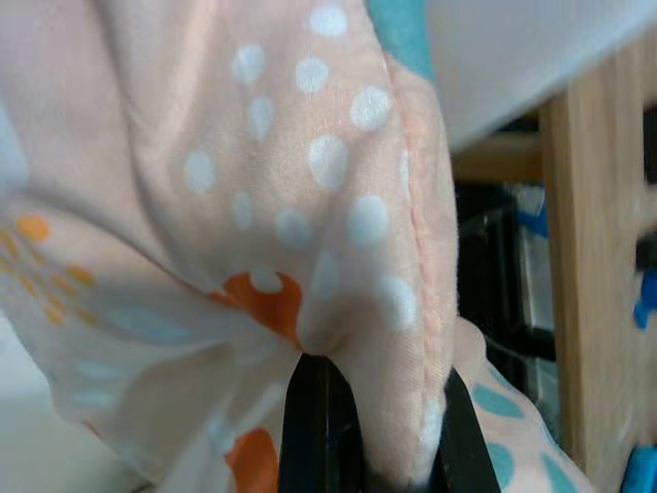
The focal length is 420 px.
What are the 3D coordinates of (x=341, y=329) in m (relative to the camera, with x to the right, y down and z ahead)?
(0.002, 0.015, 0.070)

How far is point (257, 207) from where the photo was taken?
71mm

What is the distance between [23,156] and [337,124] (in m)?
0.088

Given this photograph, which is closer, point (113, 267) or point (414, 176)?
point (414, 176)

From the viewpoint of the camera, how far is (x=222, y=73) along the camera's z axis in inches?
2.99

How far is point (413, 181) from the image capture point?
0.063m

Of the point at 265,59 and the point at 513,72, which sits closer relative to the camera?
the point at 265,59

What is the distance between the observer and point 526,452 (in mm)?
111

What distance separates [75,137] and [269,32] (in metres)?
0.057

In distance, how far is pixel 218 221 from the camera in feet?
0.256

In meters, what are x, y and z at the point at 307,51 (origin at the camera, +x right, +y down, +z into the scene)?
(-0.003, -0.030, 0.067)

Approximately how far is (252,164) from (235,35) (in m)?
0.024

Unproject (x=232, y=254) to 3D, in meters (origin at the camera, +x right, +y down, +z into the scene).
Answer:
(-0.018, 0.003, 0.080)

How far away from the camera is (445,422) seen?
0.213ft

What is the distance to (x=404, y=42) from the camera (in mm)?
67

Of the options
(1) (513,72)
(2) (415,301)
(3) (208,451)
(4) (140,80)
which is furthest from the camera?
(1) (513,72)

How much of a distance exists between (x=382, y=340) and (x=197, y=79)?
59mm

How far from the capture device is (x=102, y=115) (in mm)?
93

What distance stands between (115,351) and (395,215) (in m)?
0.138

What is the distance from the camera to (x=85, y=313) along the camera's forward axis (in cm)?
14.0

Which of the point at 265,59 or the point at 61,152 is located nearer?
the point at 265,59

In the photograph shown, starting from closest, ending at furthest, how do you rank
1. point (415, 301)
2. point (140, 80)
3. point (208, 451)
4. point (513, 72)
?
1. point (415, 301)
2. point (140, 80)
3. point (208, 451)
4. point (513, 72)

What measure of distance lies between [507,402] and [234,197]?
0.350 feet
